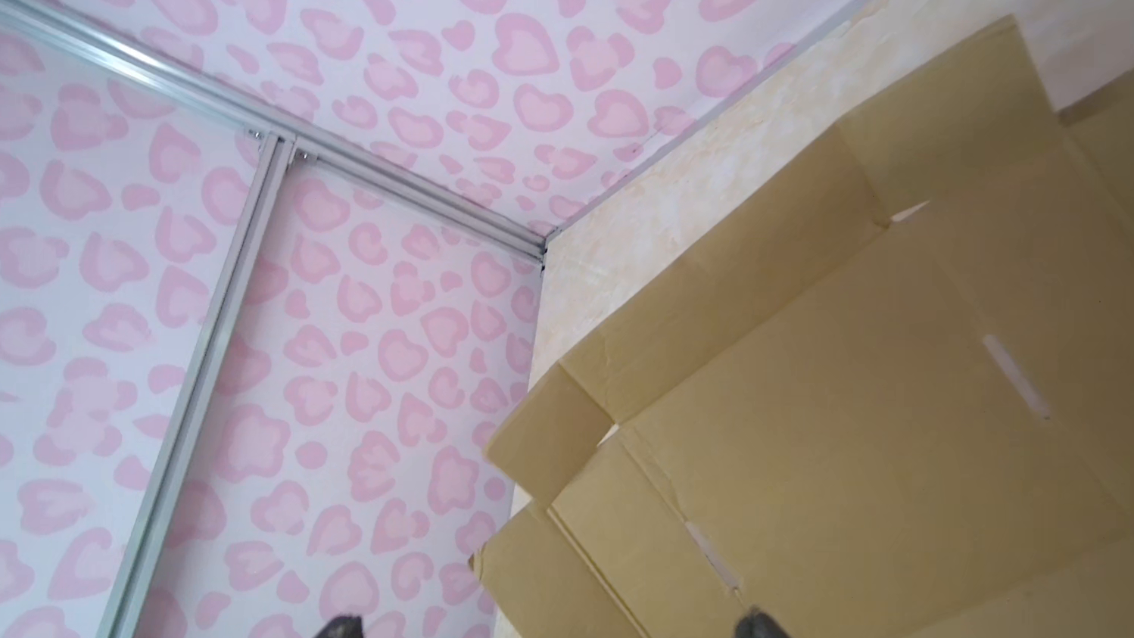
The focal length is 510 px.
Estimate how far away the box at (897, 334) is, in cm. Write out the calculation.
True size ≈ 19.3 cm
Opposite edges: (804, 150), (1024, 582)
Apparent size = √((1024 - 804)² + (582 - 150)²) = 485 px
Depth = focal length · true size / apparent size = 510 · 19.3 / 485 = 20.3 cm
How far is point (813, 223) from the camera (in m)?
0.20
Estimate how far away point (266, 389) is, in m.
0.64
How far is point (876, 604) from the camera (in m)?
0.23
